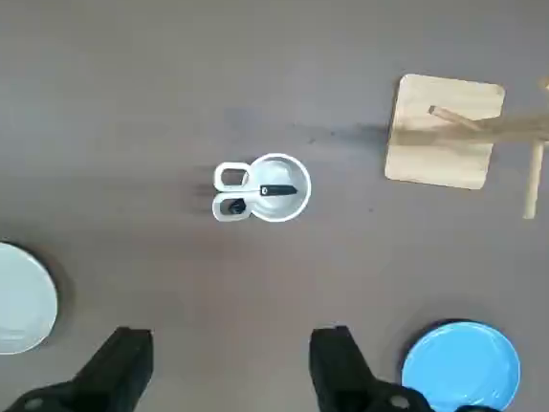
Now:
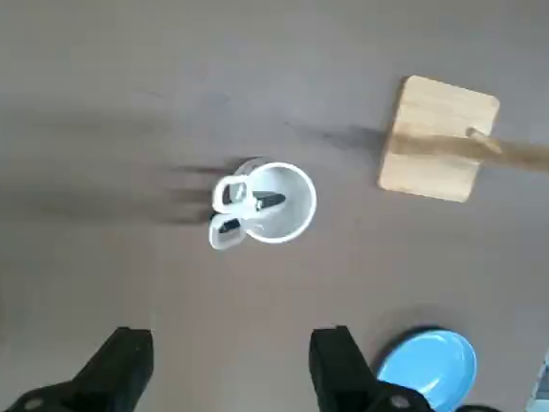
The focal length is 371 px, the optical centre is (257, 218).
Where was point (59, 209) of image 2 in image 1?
[118, 203]
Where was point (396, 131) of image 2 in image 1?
[395, 125]
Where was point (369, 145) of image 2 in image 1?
[376, 140]
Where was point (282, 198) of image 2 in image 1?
[292, 189]
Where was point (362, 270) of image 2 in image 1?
[378, 257]
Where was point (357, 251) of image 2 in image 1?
[370, 239]
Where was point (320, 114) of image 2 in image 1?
[323, 115]
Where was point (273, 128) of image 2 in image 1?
[281, 130]
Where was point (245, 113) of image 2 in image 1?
[257, 120]
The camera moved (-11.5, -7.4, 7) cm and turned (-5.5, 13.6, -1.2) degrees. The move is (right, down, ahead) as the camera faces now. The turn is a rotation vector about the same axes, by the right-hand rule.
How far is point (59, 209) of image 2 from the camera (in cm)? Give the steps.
Match in image 1: (118, 203)
Lens distortion: small
With the camera's turn undone = (118, 203) rotated by (5.5, -13.6, 1.2) degrees = (4, 158)
Disparity in x = 4 - 59 = -55 px
Pixels from centre = 4 - 257 = -253 px
Depth = (focal length · move right - pixels from centre · move ahead) / disparity = (371 · (-11.5) - (-253) · 7) / (-55) = (-4266.5 - (-1771)) / (-55) = -2495.5 / (-55) = 45.4 cm
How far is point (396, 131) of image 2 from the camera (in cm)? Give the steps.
Match in image 1: (395, 125)
Lens distortion: small
With the camera's turn undone = (395, 125) rotated by (5.5, -13.6, 1.2) degrees = (306, 95)
Disparity in x = 306 - 396 = -90 px
Pixels from centre = 306 - 257 = 49 px
Depth = (focal length · move right - pixels from centre · move ahead) / disparity = (371 · (-11.5) - 49 · 7) / (-90) = (-4266.5 - 343) / (-90) = -4609.5 / (-90) = 51.2 cm
